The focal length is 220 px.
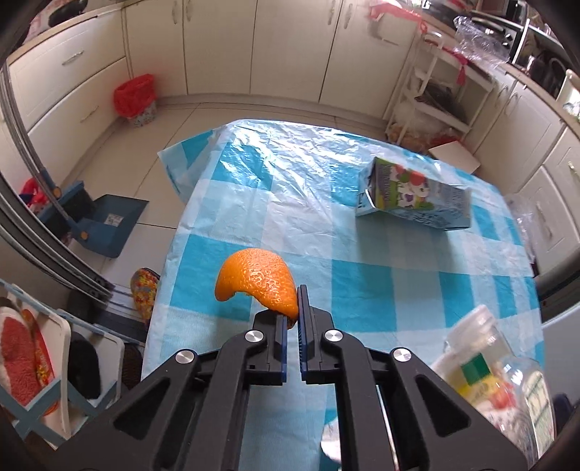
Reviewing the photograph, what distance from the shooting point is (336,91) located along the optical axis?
37.56 inches

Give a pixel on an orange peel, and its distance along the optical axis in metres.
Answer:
(256, 284), 0.105 metres

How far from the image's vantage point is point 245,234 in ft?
0.56

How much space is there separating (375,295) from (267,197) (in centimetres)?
12.3

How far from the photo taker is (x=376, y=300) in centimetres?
16.2

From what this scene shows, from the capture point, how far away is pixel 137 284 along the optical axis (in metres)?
0.46

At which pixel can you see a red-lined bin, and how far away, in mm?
(136,99), 761 mm

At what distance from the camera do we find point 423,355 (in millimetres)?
140

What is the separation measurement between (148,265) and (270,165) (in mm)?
557

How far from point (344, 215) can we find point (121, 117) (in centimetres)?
137.5

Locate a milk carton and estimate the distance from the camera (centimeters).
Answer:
[415, 195], 15.7 centimeters

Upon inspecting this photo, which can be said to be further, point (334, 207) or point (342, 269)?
point (334, 207)

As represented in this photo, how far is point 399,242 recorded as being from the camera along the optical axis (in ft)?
0.63

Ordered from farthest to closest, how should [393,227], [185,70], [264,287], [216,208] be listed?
[185,70] > [393,227] > [216,208] > [264,287]

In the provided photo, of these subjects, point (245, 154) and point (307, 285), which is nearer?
point (307, 285)

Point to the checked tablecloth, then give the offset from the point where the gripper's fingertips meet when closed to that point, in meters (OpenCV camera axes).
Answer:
(363, 290), offset (0.059, 0.008, 0.034)

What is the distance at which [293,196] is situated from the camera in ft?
0.66

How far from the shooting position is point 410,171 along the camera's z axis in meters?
0.16

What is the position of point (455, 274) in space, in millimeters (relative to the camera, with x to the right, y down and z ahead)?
(176, 41, 184)

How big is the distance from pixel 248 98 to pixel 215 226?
3.753ft

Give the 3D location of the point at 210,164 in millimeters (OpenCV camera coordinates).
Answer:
(-77, -71, 205)
